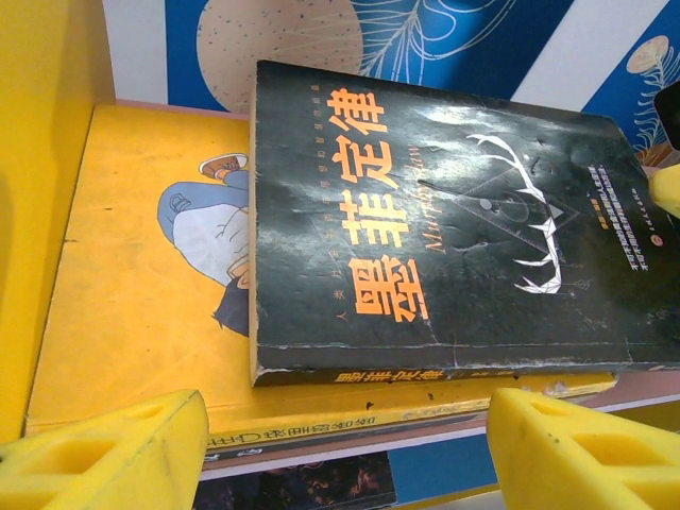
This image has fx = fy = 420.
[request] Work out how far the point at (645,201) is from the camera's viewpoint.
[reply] ~216 mm.
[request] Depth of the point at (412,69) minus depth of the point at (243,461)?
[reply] ~338 mm.
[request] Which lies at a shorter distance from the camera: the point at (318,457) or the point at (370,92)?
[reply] The point at (318,457).
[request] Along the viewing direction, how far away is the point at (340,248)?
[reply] ~150 mm.
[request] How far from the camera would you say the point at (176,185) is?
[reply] ~168 mm.
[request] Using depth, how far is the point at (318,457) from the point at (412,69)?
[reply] ~443 mm.
